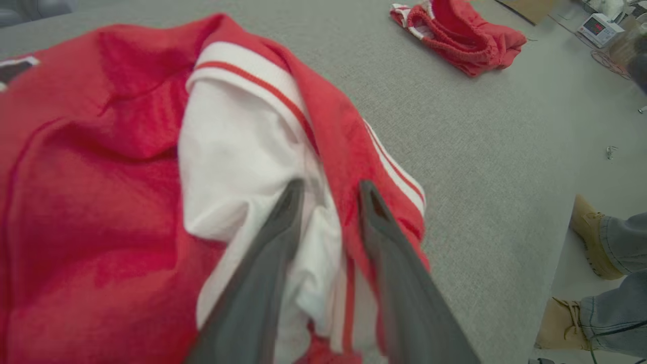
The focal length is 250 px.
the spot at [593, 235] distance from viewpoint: 0.670 metres
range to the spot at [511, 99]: 0.322 metres
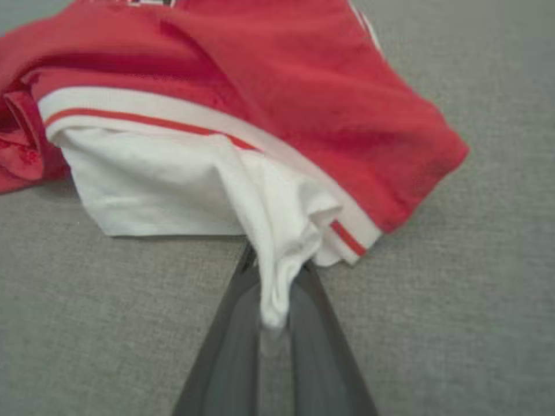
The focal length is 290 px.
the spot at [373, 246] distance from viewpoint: 0.111 metres
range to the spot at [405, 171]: 0.091 metres
